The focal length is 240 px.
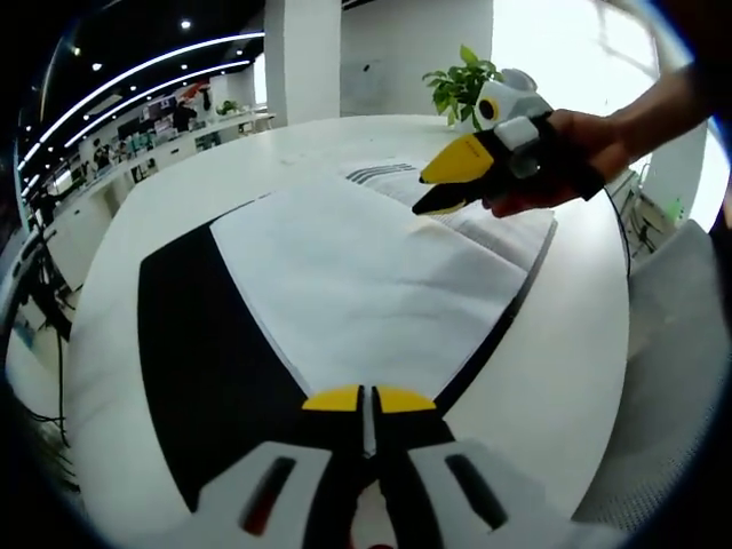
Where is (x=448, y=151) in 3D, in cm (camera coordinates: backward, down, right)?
(-13.4, -7.9, 5.2)

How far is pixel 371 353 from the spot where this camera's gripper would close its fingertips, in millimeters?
24

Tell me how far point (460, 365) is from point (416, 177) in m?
0.28

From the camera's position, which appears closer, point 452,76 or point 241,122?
point 452,76

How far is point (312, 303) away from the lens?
0.538 feet

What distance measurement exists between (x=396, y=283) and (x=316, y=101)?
3.02 m

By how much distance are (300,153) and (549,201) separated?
0.47 m

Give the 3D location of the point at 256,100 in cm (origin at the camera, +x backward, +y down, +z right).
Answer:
(-456.3, -457.7, -292.6)

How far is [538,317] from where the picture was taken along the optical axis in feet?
0.51

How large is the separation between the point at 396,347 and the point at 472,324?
0.06m

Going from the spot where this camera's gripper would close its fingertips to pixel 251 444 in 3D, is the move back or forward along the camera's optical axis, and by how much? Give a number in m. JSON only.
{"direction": "back", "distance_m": 0.023}

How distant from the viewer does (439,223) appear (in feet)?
0.77

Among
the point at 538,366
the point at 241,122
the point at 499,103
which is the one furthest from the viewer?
the point at 241,122

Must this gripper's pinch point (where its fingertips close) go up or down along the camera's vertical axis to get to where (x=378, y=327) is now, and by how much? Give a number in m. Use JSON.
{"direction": "up", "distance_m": 0.025}

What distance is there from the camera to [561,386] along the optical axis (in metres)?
0.11

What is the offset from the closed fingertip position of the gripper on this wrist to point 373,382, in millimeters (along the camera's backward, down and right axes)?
(-7, 1, -1)

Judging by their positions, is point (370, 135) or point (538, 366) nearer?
point (538, 366)

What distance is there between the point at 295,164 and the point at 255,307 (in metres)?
0.34

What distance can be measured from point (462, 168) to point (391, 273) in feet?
0.30

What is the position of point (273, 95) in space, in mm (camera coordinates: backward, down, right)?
(-2127, -2150, -1133)

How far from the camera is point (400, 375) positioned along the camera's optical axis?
12.6 centimetres

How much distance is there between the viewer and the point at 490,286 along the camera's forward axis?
6.78 inches

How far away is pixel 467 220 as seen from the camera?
0.786 feet

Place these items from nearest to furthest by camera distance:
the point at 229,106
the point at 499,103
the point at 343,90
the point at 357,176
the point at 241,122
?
the point at 499,103 → the point at 357,176 → the point at 241,122 → the point at 343,90 → the point at 229,106

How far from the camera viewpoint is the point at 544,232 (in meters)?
0.23

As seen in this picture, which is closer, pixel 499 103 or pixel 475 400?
pixel 475 400

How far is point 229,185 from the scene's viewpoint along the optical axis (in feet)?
1.14
